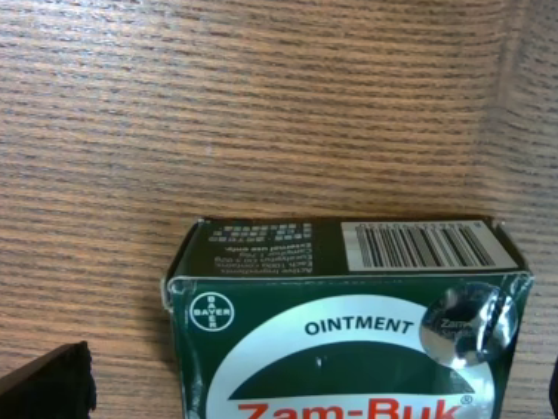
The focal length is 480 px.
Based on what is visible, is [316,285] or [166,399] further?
[166,399]

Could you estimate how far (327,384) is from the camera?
90 millimetres

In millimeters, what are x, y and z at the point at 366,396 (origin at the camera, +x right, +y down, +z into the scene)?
(17, 36, 91)

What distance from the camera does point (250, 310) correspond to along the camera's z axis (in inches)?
3.35

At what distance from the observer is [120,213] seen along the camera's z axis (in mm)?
112

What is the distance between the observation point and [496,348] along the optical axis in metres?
0.085

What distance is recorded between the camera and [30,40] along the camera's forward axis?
9.8 cm

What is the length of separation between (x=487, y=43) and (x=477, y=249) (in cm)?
4.1

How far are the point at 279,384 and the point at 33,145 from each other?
0.072 m

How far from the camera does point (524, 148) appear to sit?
0.324ft

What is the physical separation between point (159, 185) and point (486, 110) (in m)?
0.072

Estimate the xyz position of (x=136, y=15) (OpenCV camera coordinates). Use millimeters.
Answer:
(-27, -37, 94)

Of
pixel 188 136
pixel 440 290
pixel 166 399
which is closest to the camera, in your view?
pixel 440 290

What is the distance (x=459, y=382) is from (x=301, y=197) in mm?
49

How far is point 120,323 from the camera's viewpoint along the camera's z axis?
4.83 inches

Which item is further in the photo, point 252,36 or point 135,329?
point 135,329

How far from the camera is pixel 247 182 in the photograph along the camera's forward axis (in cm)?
10.6

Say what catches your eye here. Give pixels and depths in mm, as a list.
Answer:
- dark green Zam-Buk ointment box (347, 345): 87 mm
